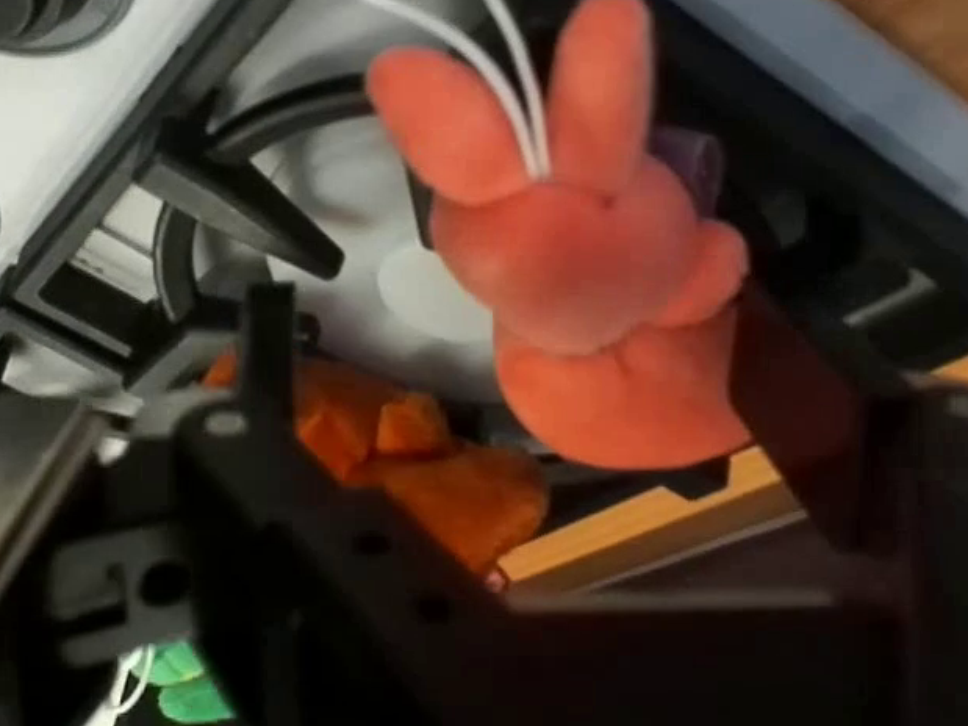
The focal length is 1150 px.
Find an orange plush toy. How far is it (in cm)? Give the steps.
Pixel: (582, 251)
Edge pixels: (466, 289), (690, 196)
Size in the image = √((690 − 466)² + (289 − 196)²) = 243 px
Physical size ≈ 3.3 cm
Distance = focal length × physical size / size in the image = 1150 × 3.3 / 243 = 15.6 cm
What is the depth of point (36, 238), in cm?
23.5
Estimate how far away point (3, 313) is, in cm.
24.7
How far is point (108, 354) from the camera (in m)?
0.252
